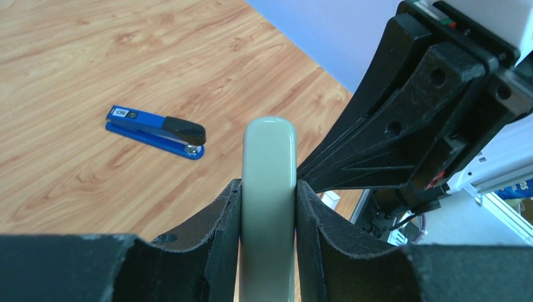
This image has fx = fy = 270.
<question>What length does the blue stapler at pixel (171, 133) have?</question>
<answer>About 14.3 cm, I think.</answer>
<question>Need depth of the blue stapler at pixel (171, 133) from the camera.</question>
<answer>It's 40.9 cm away.</answer>
